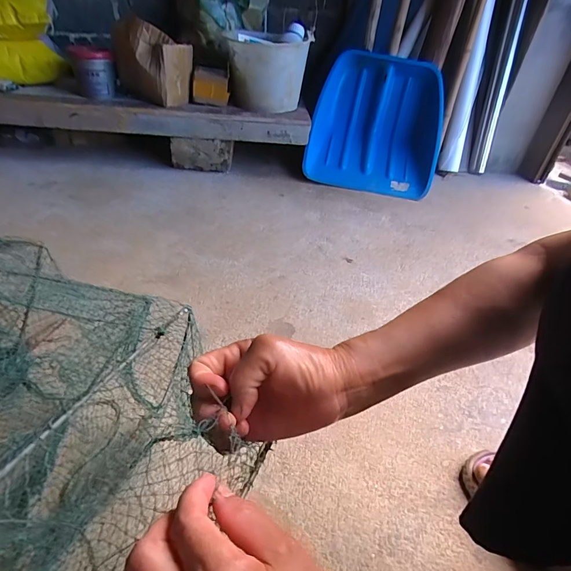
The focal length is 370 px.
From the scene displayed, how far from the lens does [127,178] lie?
3.442 feet

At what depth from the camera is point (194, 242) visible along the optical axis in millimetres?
865

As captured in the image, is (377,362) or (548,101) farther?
(548,101)

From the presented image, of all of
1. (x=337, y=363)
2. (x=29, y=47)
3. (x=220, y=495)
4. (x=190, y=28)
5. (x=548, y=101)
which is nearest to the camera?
(x=220, y=495)

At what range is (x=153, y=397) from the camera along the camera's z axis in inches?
19.00

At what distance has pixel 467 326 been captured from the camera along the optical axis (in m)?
0.29

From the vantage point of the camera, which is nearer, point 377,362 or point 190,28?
point 377,362

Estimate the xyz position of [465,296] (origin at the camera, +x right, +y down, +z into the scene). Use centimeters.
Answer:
(14.8, 0.9, 30.7)

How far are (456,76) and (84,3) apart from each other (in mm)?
1292

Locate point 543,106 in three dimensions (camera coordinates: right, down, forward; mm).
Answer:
(935, -648, 1355)

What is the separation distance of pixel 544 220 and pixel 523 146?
0.39 metres

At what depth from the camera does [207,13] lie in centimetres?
112.4

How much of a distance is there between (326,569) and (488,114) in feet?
5.09

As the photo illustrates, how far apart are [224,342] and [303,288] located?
212 millimetres

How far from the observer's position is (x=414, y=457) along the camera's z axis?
1.673ft

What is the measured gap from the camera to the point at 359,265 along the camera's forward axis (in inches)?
33.30

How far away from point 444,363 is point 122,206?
2.858 feet

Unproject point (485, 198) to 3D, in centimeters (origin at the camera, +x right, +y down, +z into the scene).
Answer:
(67.8, -29.4, 127.0)

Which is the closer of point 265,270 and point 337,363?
point 337,363

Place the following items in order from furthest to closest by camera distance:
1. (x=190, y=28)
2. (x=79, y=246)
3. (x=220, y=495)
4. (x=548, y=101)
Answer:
(x=548, y=101)
(x=190, y=28)
(x=79, y=246)
(x=220, y=495)

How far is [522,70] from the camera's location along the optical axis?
125.6 centimetres

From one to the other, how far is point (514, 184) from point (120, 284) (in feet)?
4.62

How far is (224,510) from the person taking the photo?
0.22 metres
